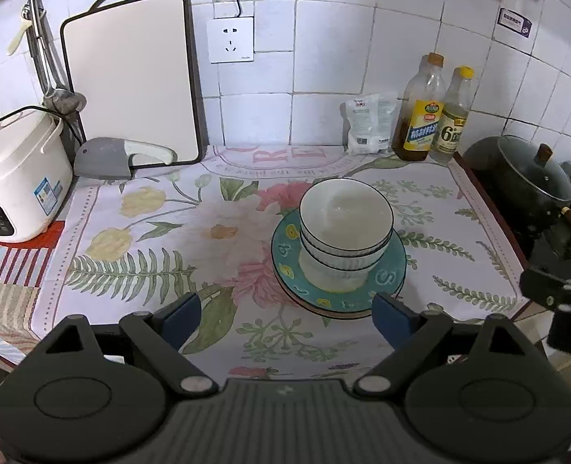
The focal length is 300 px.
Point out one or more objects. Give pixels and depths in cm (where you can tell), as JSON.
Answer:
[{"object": "cleaver", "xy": [118, 164], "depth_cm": 57.9}, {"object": "cutting board", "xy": [130, 76], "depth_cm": 48.5}, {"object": "bag", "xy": [370, 127], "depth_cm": 62.3}, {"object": "rice cooker", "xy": [8, 178]}]

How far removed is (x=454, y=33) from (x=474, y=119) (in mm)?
257

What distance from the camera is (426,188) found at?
0.61 metres

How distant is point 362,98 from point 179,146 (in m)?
0.40

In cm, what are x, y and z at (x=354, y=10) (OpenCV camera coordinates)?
(13.4, -42.4, 45.8)

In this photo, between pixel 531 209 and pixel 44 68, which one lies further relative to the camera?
pixel 531 209

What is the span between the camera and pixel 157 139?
58.3cm

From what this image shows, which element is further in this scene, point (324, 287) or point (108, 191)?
point (108, 191)

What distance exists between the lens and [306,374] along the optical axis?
36.7 centimetres

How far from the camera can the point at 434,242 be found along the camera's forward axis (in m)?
0.51

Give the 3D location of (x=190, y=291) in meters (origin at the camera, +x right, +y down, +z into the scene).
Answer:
(-0.142, 0.089, 0.437)

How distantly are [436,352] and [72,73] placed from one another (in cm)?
71.1

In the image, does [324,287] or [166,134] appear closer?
[324,287]

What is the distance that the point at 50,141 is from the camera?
455 mm

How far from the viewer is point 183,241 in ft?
1.63

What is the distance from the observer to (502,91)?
580mm

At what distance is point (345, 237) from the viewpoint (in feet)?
1.21

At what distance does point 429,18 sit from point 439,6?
3.9 centimetres
